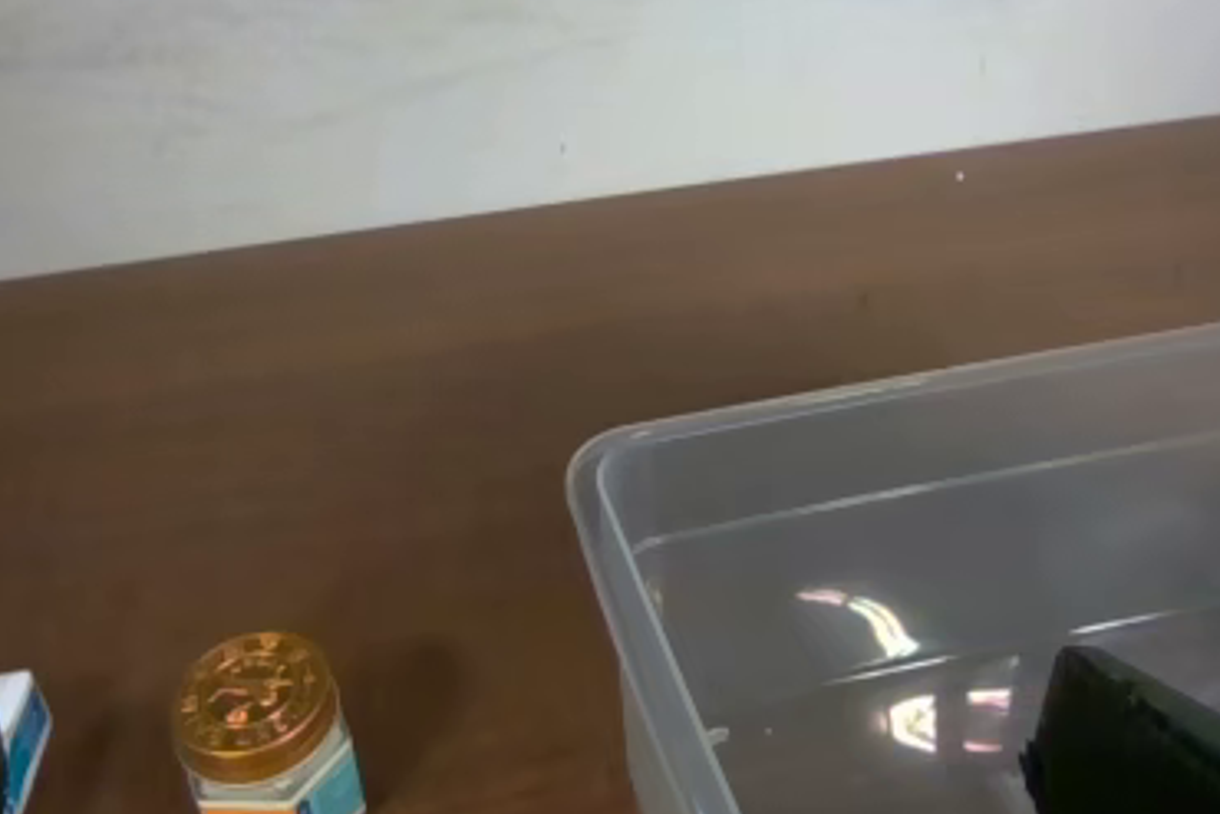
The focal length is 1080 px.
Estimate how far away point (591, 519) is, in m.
0.235
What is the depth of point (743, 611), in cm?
28.5
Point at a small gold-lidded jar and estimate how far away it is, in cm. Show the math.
Pixel: (265, 746)
Opposite edges: (189, 776), (346, 737)
Apparent size = sqrt((346 - 189)**2 + (776 - 737)**2) = 162 px
Physical size ~ 3.7 cm
Depth = focal length * physical size / apparent size = 1080 * 3.7 / 162 = 24.7 cm
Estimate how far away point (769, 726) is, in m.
0.298
